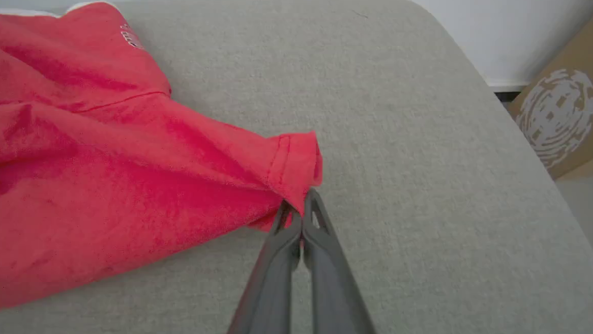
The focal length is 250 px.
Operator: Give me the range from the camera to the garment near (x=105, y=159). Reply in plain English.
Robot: I'd say 167 mm.
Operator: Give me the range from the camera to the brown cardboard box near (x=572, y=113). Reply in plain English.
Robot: I'd say 519 mm.
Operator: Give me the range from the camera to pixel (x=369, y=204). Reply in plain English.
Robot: I'd say 169 mm.
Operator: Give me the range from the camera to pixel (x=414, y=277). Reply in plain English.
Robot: I'd say 148 mm.
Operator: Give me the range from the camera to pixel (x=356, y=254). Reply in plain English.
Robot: I'd say 153 mm.
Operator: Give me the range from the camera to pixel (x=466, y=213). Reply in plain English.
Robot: I'd say 170 mm.
